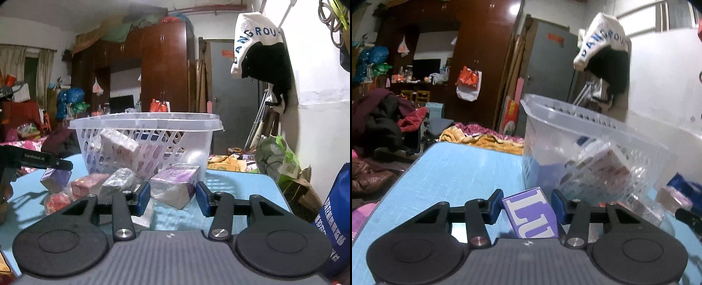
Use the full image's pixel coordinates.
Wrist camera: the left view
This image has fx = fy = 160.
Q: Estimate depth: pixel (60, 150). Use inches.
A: 39.5
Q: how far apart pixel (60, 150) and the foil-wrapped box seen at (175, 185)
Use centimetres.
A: 121.2
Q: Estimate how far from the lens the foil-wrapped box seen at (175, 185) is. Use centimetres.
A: 12.6
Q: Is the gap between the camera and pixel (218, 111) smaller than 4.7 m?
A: yes
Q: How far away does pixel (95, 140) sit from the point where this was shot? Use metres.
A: 0.273
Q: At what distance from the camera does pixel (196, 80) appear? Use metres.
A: 2.598
